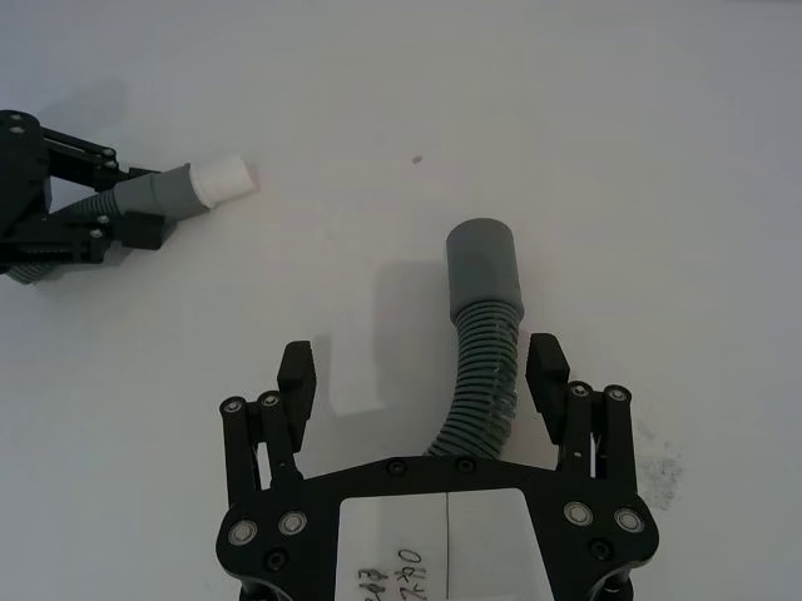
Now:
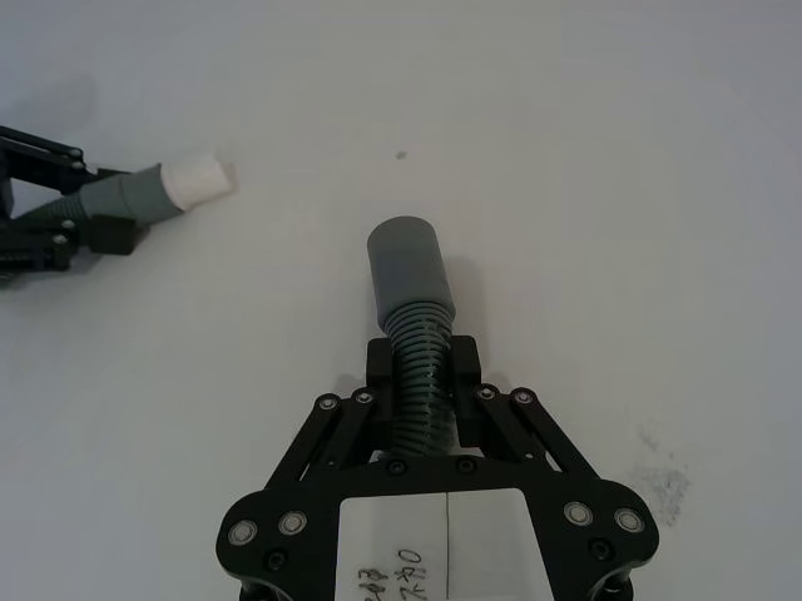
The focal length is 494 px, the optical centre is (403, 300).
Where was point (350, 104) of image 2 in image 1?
[368, 110]
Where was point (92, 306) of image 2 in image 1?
[121, 297]
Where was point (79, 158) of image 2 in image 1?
[112, 157]
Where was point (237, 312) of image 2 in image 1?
[259, 305]
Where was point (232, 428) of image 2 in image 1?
hidden
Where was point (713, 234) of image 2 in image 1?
[712, 239]
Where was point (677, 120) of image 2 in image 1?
[680, 130]
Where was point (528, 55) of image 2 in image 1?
[538, 66]
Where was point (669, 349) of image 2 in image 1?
[667, 347]
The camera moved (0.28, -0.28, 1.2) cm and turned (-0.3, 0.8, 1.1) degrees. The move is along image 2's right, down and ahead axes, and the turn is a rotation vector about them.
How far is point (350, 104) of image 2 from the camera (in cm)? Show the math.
In image 1: (368, 110)
Lens distortion: small
Without the rotation = (368, 110) rotated by (0.3, -0.8, -1.1) degrees = (357, 108)
Shift in x = 357 − 350 = 7 px, too small to triangulate
Depth by eye ≈ 25.9 cm
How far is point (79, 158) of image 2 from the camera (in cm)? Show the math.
In image 1: (112, 157)
Lens distortion: small
Without the rotation = (112, 157) rotated by (0.3, -0.8, -1.1) degrees = (99, 159)
Shift in x = 99 − 79 = 20 px
Pixels from centre = 99 − 403 = -304 px
Depth = (focal length × move right − pixels from centre × move ahead) / shift = (494 × 0.28 − (-304) × 1.2) / 20 = (138.32 − (-364.8)) / 20 = 503.12 / 20 = 25.2 cm
